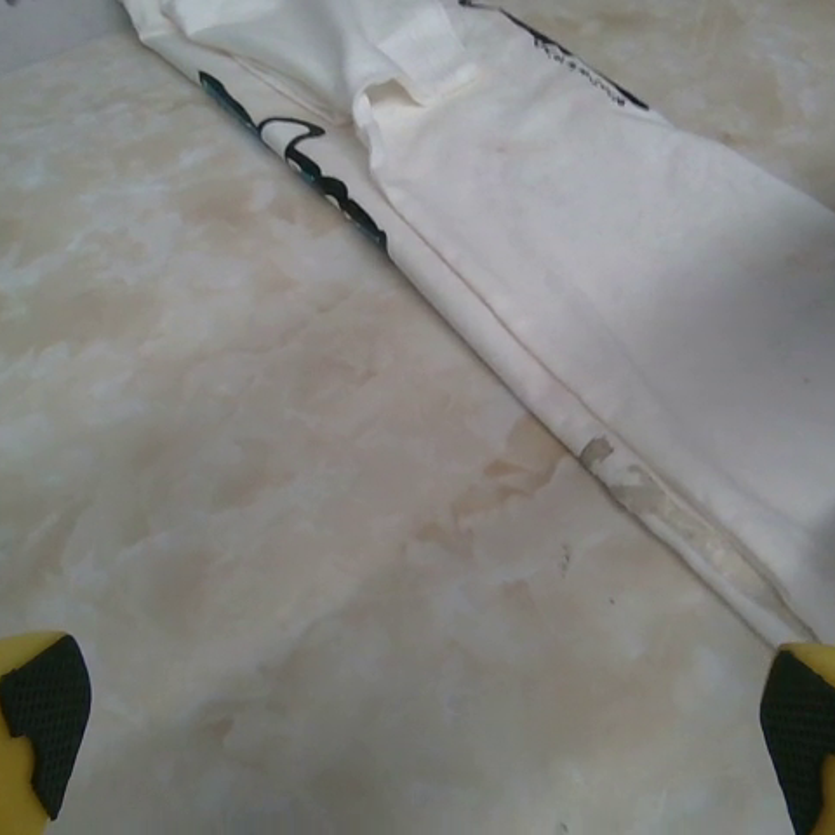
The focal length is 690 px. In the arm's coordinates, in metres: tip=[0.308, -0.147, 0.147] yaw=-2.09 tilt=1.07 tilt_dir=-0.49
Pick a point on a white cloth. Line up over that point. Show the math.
White cloth: pixel (771, 390)
Going straight down, the gripper lands at: (446, 794)
Gap right in the picture ≈ 0.133 m
Gap up in the picture ≈ 0.142 m
Picture right, in the arm's axes = (cos(yaw), sin(yaw)) = (cos(-2.09), sin(-2.09)) = (-0.496, -0.868)
Picture up, in the arm's axes = (-sin(yaw), cos(yaw)) = (0.868, -0.496)
Move = gap right × picture right + gap up × picture up = 0.133 × (-0.496, -0.868) + 0.142 × (0.868, -0.496) = (0.057, -0.186) m
Goal = tip + move = (0.308, -0.147) + (0.057, -0.186) = (0.365, -0.333) m
Length of the move = √(0.057² + (-0.186)²) = 0.195 m
Lined up before moving (within 0.02 m)? 0.195 ≥ 0.02, so no
